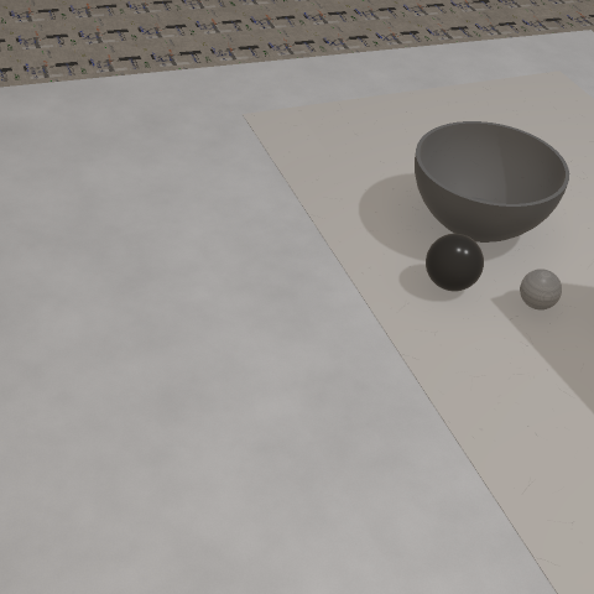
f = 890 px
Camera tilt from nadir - 49 degrees
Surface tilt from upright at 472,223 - 20 degrees
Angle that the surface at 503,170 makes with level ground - 58 degrees
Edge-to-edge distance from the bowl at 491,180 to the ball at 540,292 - 3.6 centimetres
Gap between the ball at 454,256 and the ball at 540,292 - 2.9 centimetres
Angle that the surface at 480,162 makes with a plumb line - 30 degrees
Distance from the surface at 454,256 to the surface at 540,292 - 6.7 centimetres
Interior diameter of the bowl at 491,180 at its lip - 11.4 centimetres
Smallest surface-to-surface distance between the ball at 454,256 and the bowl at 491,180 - 1.3 centimetres
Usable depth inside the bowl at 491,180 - 5.5 centimetres
